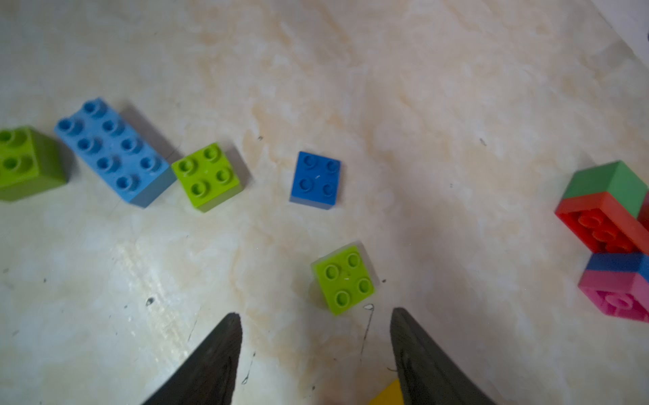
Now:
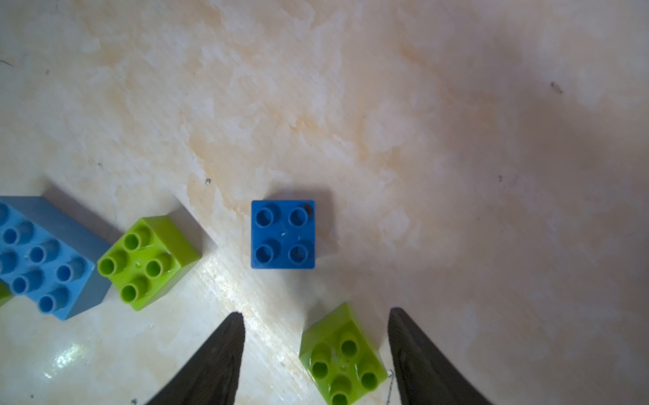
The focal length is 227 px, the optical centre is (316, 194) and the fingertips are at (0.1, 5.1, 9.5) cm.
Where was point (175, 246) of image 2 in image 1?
[233, 170]
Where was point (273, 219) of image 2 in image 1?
[314, 163]
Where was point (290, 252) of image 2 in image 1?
[322, 187]
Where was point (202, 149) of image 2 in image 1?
[260, 116]
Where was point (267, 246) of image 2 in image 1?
[307, 179]
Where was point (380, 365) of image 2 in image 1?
[371, 283]
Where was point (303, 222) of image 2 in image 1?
[334, 170]
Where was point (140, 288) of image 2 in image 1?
[205, 188]
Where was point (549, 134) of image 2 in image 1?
[478, 166]
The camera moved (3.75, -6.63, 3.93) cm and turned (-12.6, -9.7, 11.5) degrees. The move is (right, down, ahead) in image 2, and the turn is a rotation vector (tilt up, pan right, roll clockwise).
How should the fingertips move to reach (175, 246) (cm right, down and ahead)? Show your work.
In image 1: (233, 170)
Lens distortion: small
Corrected for the turn = (233, 170) rotated by (12.6, 9.7, -11.5) degrees = (264, 134)
Disparity in y = 134 - 246 = -112 px
Pixels from centre = 134 - 194 = -60 px
Depth = (focal length * move down - pixels from centre * move ahead) / disparity = (227 * (-6.63) - (-60) * 3.93) / (-112) = (-1505.01 - (-235.8)) / (-112) = -1269.21 / (-112) = 11.3 cm
Right of the camera ≈ -7.0 cm
Down from the camera ≈ 2.4 cm
Offset = (right, down, depth) - fingertips = (-7.0, 2.4, 11.3) - (0.1, 5.1, 9.5) = (-7.1, -2.7, 1.8) cm
Between the fingers? no
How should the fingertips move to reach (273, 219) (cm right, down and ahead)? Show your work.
In image 1: (314, 163)
Lens distortion: small
Corrected for the turn = (314, 163) rotated by (12.6, 9.7, -11.5) degrees = (342, 106)
Disparity in y = 106 - 219 = -113 px
Pixels from centre = 106 - 194 = -88 px
Depth = (focal length * move down - pixels from centre * move ahead) / disparity = (227 * (-6.63) - (-88) * 3.93) / (-113) = (-1505.01 - (-345.84)) / (-113) = -1159.17 / (-113) = 10.3 cm
Right of the camera = (x - centre x) * depth / focal length = (273 - 316) * 10.3 / 227 = -2.0 cm
Down from the camera = (y - centre y) * depth / focal length = (219 - 194) * 10.3 / 227 = 1.1 cm
Offset = (right, down, depth) - fingertips = (-2.0, 1.1, 10.3) - (0.1, 5.1, 9.5) = (-2.1, -4.0, 0.8) cm
Between the fingers? no
